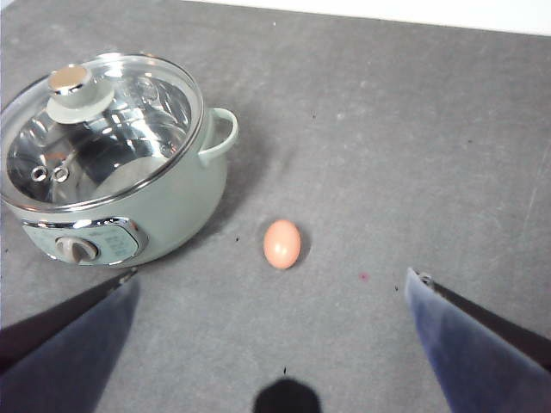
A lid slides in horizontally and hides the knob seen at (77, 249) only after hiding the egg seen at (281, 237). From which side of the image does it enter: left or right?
right
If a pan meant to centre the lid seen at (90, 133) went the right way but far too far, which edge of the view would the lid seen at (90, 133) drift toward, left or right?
right
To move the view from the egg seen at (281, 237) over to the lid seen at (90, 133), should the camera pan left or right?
left
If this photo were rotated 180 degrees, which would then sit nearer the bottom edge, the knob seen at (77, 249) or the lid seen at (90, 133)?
the lid
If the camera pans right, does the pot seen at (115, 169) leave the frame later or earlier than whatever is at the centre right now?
earlier
